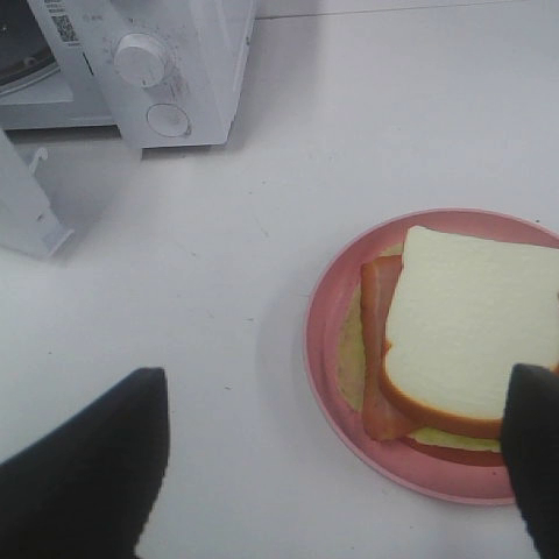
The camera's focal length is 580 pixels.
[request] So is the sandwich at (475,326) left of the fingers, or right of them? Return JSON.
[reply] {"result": "right"}
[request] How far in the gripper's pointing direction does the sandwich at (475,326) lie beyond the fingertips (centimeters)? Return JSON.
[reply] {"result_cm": 20.5}
